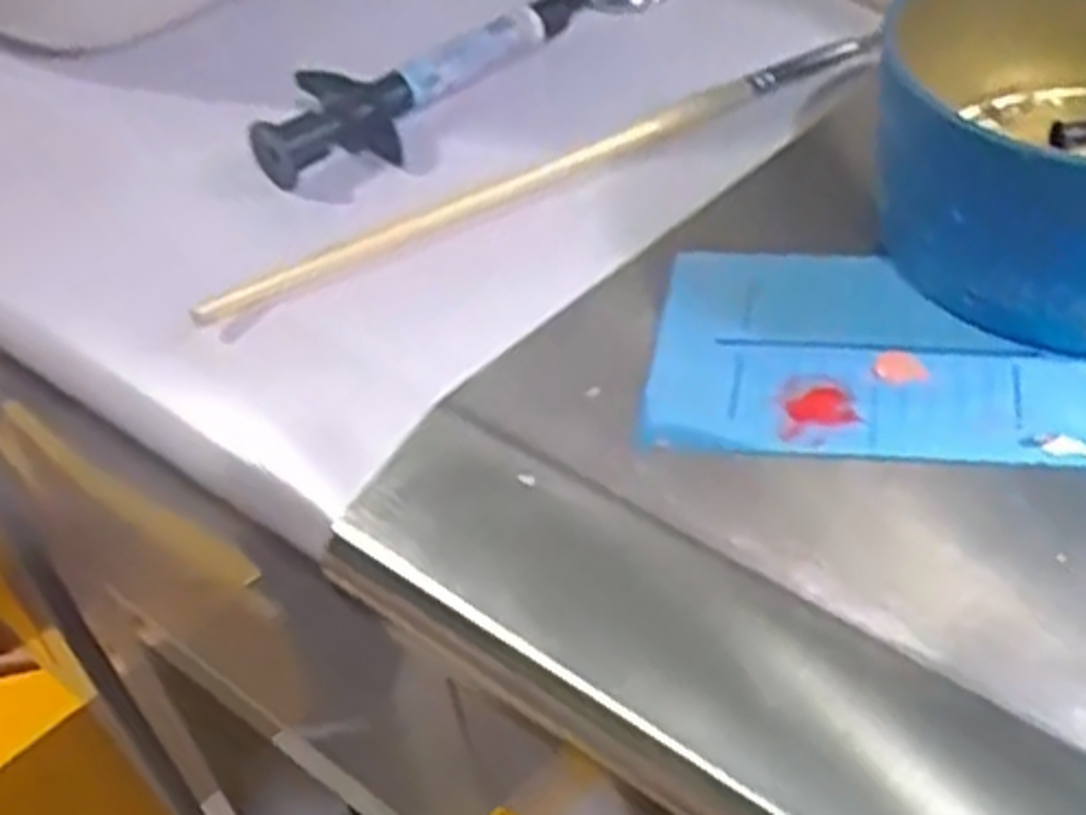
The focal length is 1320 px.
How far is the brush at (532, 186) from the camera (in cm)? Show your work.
Edge pixels: (192, 319), (881, 35)
Real span parallel to the image plane ≈ 16.5 cm
Span in the image = √((881 − 192)² + (319 − 35)²) = 745 px
Depth = focal length × real span ÷ span in the image = 1320 × 16.5 ÷ 745 = 29.2 cm
